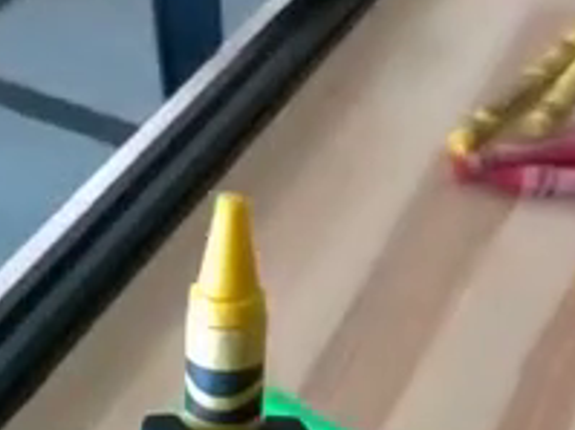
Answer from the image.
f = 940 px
1. Report the point-to-point distance between point (1, 353) and point (215, 168). Answer in centimetres.
11.3 cm
2. Could you check which is nearer to the camera, the yellow crayon located at (221, 399) or point (148, 301)?
the yellow crayon located at (221, 399)
3. Kindly provide the distance between the yellow crayon located at (221, 399) and point (39, 76). Answer in centimetres.
189.4 cm
